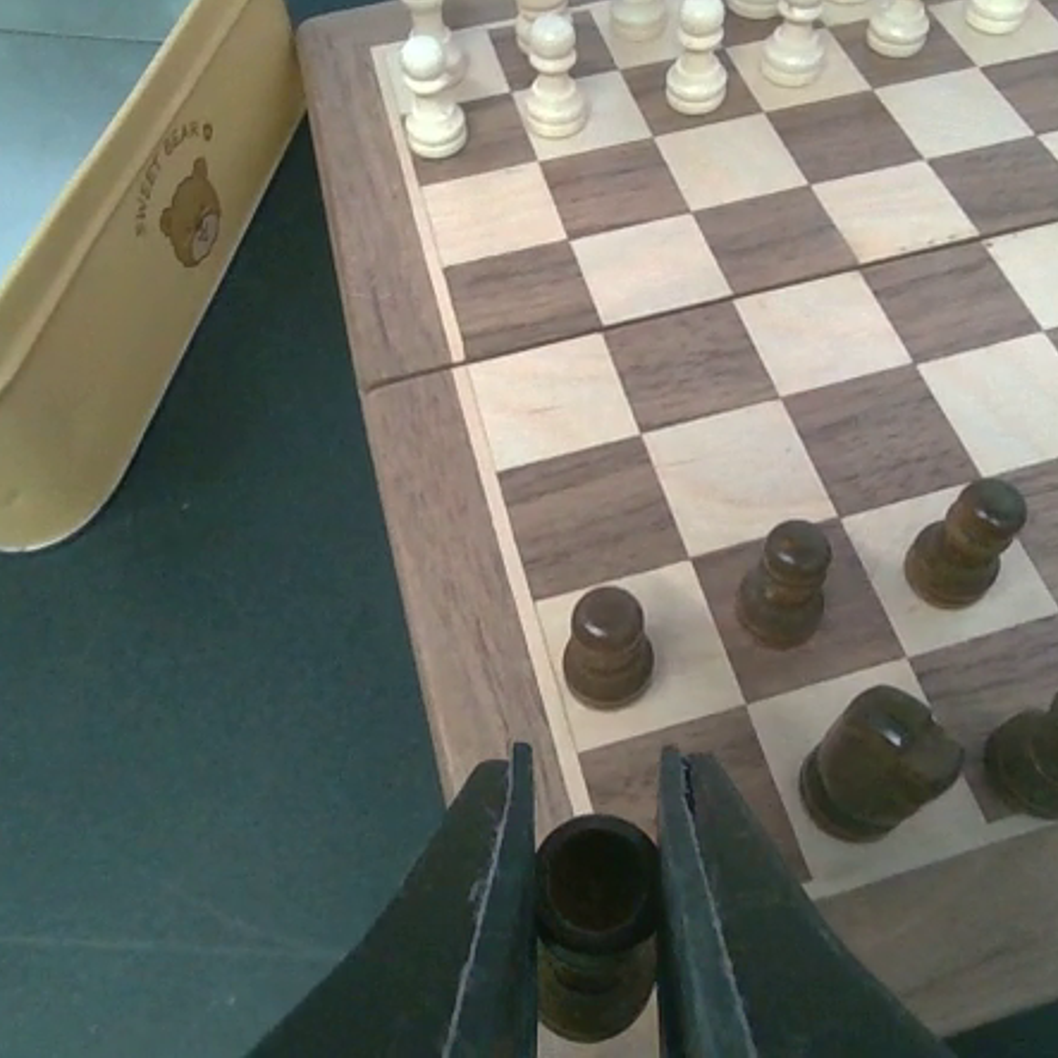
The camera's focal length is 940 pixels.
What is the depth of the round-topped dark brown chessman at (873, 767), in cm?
12.1
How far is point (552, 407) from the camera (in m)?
0.20
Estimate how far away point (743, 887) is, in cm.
6.5
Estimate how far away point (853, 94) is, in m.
0.24
